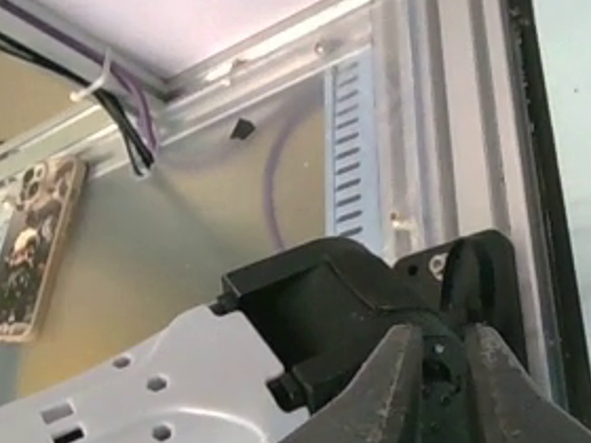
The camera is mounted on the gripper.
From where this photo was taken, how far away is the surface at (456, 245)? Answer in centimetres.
It's about 41.9 centimetres away.
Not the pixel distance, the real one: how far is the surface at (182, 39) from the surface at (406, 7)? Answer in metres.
I'd say 0.183 metres.
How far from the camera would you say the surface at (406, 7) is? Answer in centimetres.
Depth: 52.6 centimetres.
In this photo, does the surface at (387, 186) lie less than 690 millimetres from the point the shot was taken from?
Yes
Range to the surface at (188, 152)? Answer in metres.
It's 0.622 metres away.
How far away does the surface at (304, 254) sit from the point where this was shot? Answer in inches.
12.4 inches from the camera.
